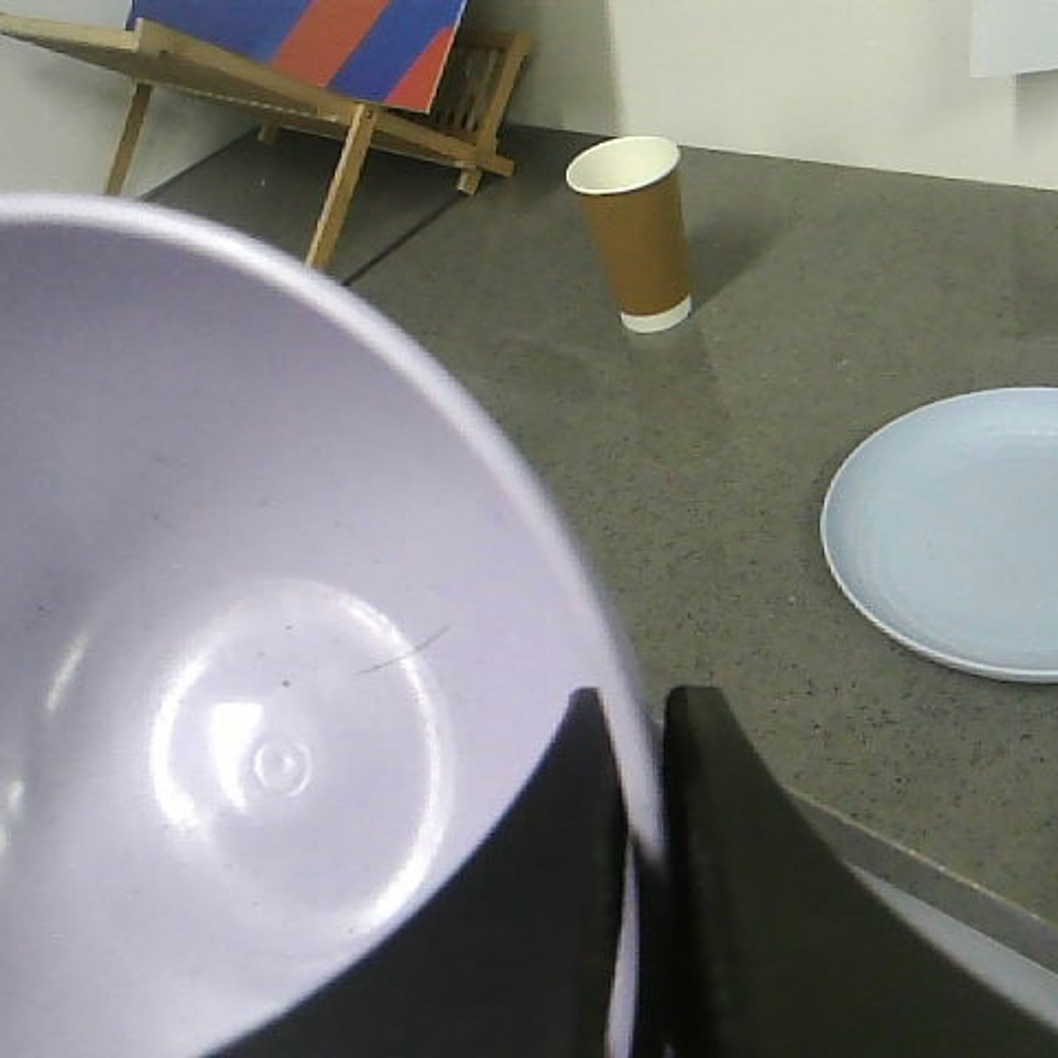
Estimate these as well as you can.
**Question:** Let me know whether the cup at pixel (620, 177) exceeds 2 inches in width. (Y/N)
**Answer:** Y

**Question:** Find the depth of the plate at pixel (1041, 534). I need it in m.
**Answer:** Around 0.622 meters.

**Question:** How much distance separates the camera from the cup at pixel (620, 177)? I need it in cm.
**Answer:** Depth: 85.9 centimeters.

